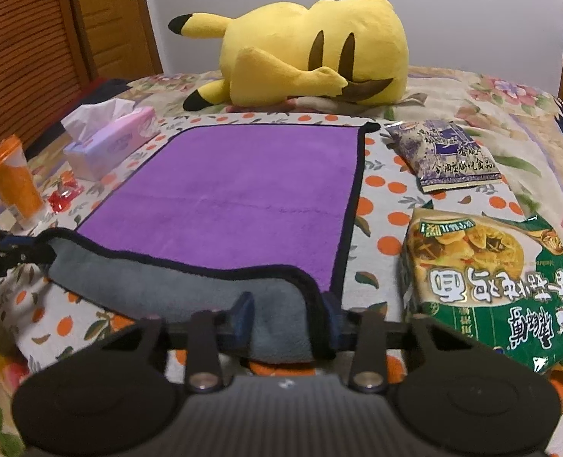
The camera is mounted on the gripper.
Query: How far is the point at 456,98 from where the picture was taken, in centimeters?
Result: 50.6 centimeters
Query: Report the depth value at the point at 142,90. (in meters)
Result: 0.770 meters
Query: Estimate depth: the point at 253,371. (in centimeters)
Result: 14.5 centimeters
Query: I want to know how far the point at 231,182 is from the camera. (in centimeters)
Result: 29.8 centimeters
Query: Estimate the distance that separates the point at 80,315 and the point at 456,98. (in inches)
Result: 29.9 inches
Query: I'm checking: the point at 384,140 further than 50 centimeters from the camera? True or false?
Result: false
